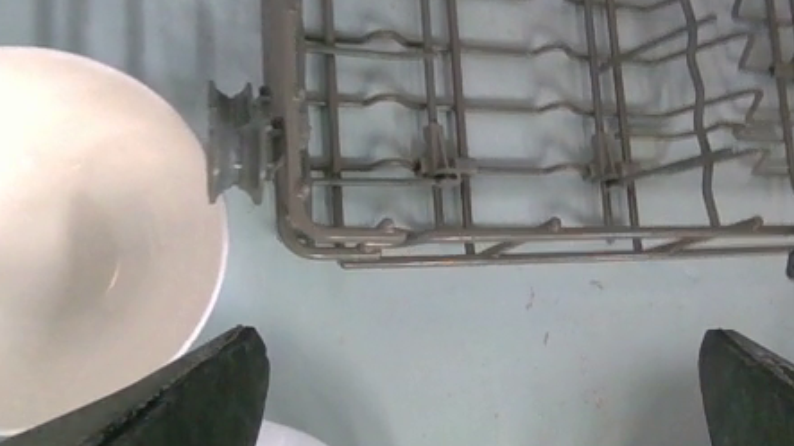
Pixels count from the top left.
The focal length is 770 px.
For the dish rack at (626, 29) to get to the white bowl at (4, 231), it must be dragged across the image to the left.
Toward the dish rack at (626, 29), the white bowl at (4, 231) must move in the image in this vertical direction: up.
